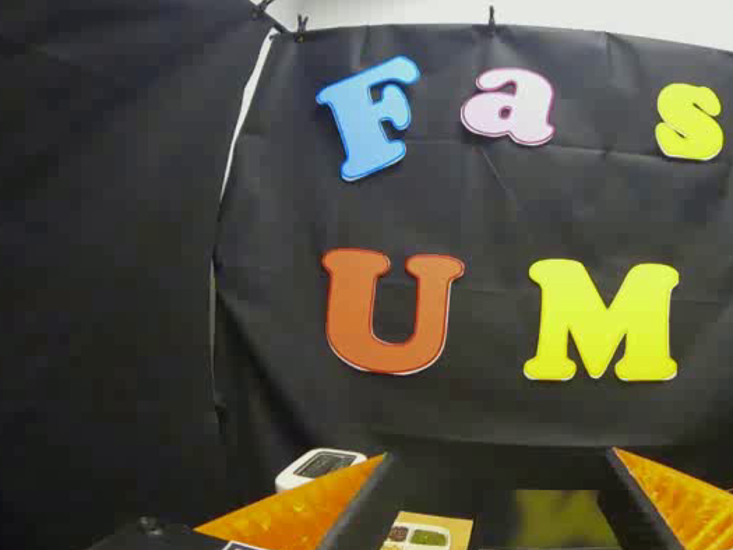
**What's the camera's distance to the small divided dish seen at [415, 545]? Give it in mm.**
About 642 millimeters

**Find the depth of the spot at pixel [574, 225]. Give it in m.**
About 0.852 meters

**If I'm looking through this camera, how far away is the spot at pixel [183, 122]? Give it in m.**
About 0.933 meters

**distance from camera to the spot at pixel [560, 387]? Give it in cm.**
About 82.7 centimeters

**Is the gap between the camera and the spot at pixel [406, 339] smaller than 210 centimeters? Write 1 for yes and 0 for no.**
1

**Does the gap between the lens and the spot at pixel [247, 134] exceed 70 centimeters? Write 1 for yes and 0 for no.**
1

